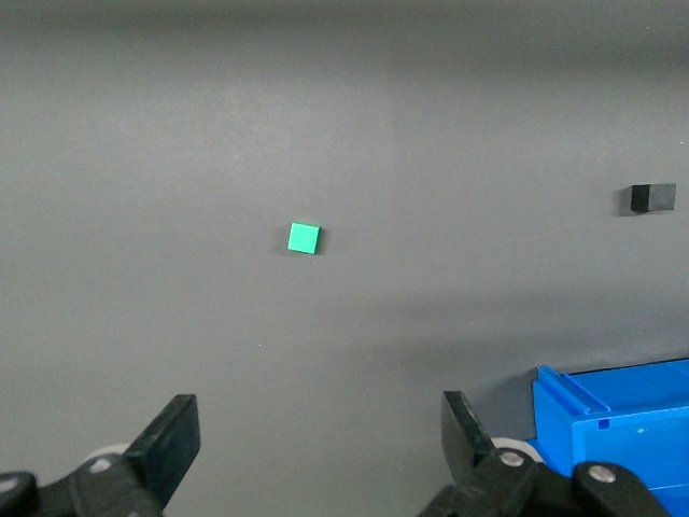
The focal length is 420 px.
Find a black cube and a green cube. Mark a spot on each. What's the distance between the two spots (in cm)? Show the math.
Black cube: pixel (643, 199), depth ≈ 56.4 cm
Green cube: pixel (306, 238), depth ≈ 57.1 cm
Offset across the image ≈ 46.3 cm
Depth offset = 57.1 − 56.4 = 0.7 cm
Distance = √(offset across the image² + depth offset²) = √(46.3² + 0.7²) = 46.3 cm
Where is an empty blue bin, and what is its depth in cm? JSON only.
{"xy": [614, 420], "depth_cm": 46.4}
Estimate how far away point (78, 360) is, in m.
0.60
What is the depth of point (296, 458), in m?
0.63
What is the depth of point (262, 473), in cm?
63.2
